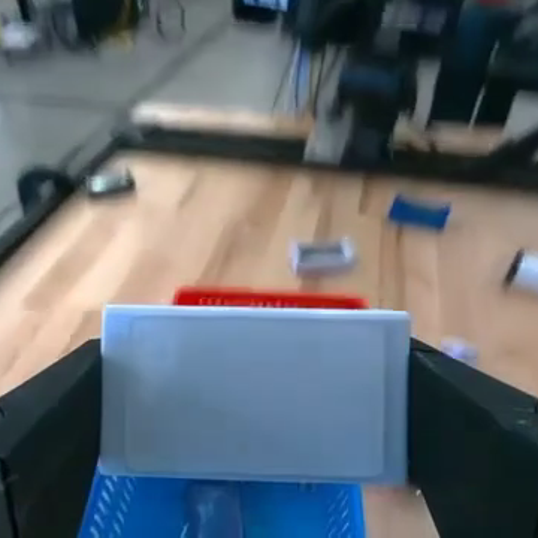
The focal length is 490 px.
[request] What advance is still needed to bring the fingertips level with the blue plastic tray near (136, 505)?
[reply] Around 0.148 meters to go.
[request] Estimate how far the blue plastic tray near (136, 505) sits to the left or right of the gripper tips.
[reply] Estimate: 0.056 meters to the left.
[request] Looking at the wrist camera feed, what's the up/down separation between the blue plastic tray near (136, 505) and the gripper's pointing line?
[reply] I'd say 0.195 meters down.
